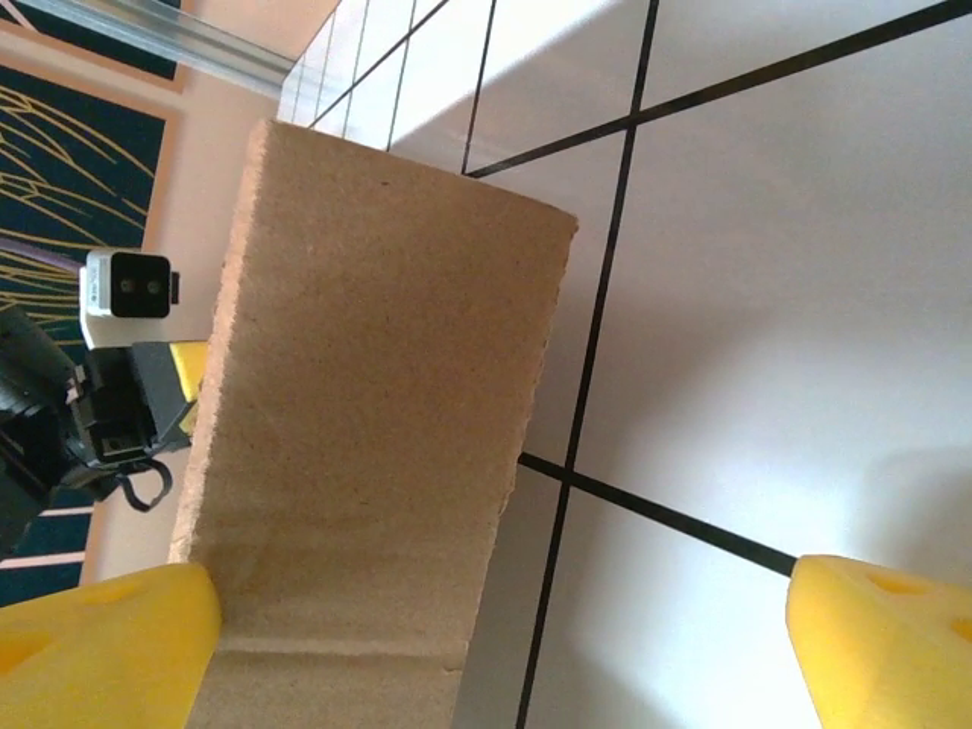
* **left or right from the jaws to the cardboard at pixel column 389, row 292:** Left.
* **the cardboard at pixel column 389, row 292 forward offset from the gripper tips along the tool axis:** 1 in.
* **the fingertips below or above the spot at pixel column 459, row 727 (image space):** Above.
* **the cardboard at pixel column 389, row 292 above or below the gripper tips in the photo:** Above.
